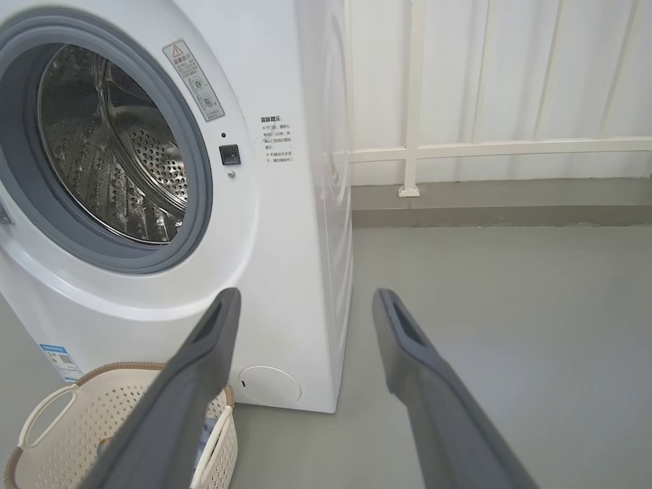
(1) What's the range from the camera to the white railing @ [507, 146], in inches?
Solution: It's about 43 in away.
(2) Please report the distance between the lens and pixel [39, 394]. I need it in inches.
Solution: Roughly 25 in.
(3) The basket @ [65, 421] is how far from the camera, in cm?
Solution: Roughly 47 cm from the viewpoint.
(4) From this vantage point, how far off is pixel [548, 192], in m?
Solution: Looks like 1.13 m.
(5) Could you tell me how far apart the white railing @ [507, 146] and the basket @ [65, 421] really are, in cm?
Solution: Somewhere around 128 cm.
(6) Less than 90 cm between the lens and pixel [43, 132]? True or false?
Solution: True.
